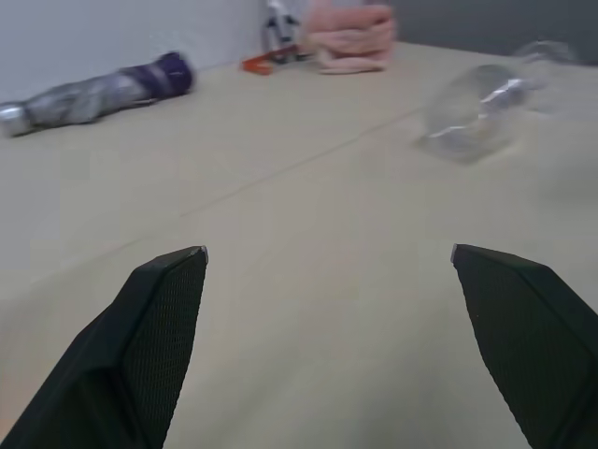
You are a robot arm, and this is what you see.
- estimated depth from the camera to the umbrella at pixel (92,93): 43.4 centimeters
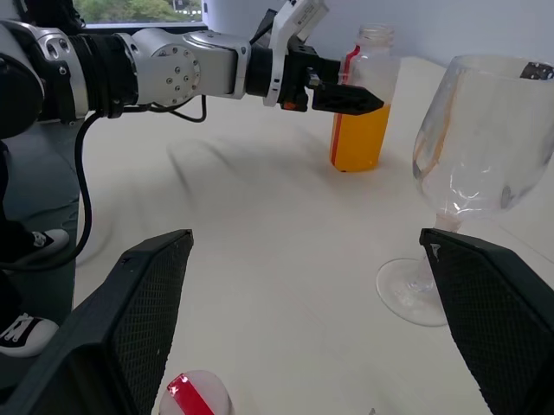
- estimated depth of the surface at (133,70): 28.6 centimeters
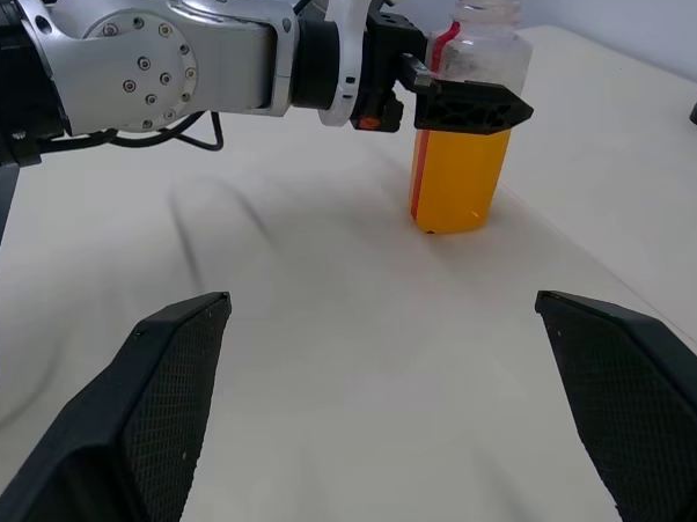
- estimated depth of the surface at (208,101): 23.1 centimeters
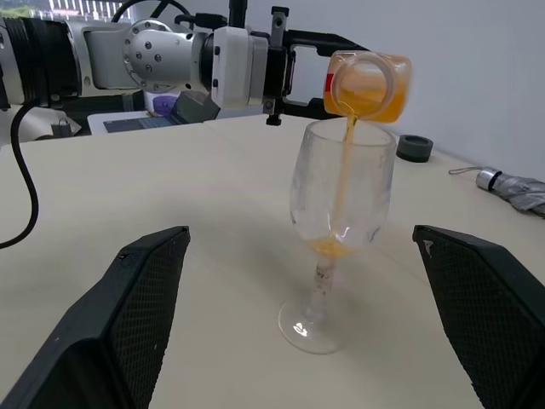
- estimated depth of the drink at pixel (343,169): 20.3 centimeters
